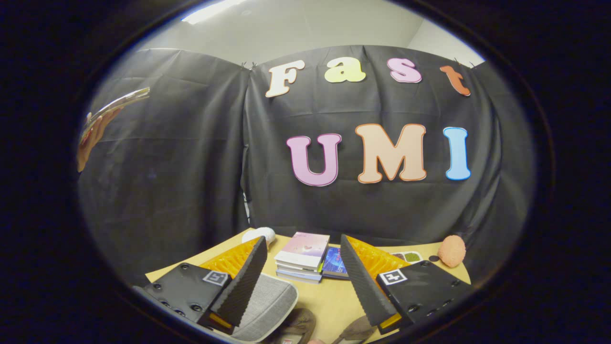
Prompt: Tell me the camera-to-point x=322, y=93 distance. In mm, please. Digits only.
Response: 755

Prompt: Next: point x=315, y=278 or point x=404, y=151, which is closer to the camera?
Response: point x=315, y=278

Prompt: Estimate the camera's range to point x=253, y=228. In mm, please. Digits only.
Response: 1007

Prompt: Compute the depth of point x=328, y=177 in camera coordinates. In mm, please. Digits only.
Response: 795

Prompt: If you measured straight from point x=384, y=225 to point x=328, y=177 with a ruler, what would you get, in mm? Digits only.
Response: 412

